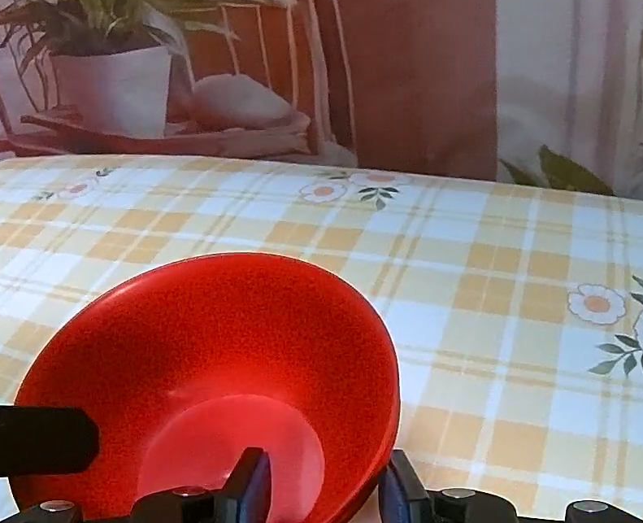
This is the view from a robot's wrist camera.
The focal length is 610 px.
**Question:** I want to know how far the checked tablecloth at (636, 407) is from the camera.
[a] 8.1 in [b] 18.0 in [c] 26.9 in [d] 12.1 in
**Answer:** [a]

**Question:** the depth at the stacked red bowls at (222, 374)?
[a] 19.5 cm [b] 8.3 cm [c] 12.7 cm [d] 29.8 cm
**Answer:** [a]

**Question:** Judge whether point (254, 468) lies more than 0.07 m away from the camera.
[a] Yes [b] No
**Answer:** [a]

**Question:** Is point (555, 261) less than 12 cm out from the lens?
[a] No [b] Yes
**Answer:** [a]

